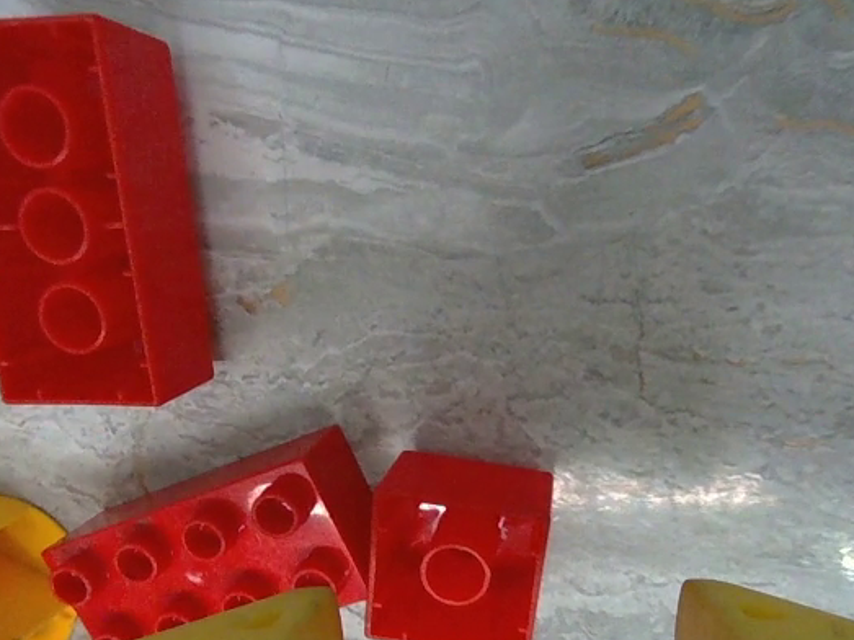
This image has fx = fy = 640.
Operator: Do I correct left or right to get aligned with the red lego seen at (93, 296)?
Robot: left
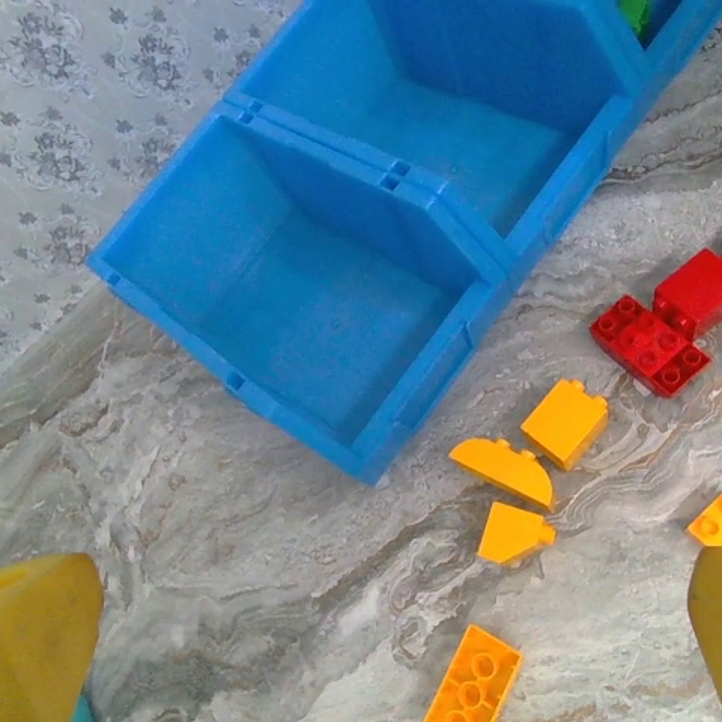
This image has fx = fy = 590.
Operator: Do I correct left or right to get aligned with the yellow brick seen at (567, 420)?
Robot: right
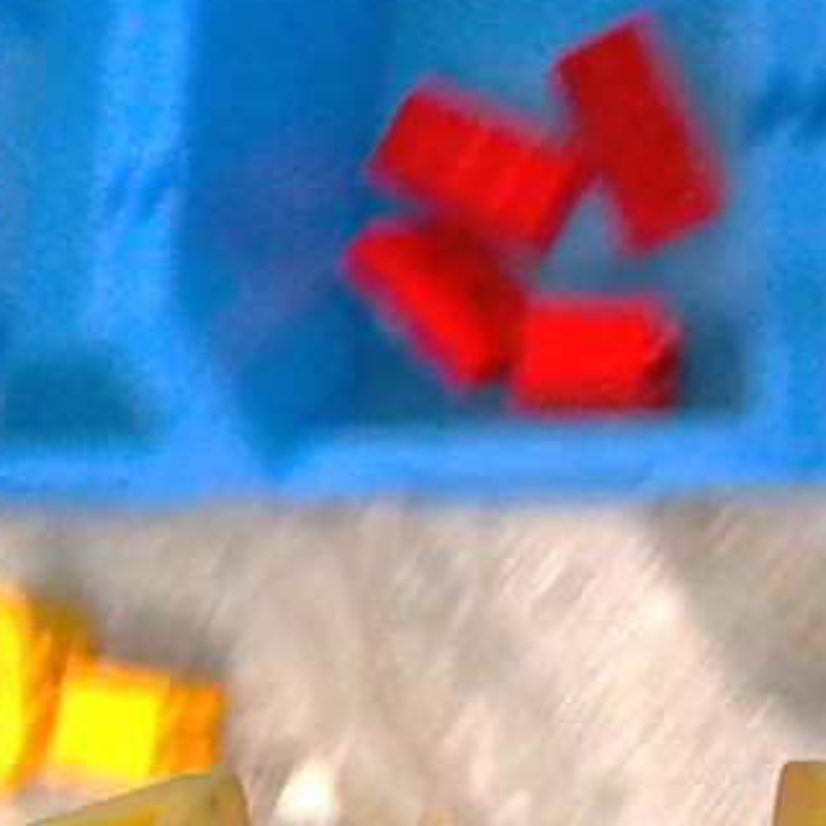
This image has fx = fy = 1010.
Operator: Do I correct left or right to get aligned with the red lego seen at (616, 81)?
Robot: right
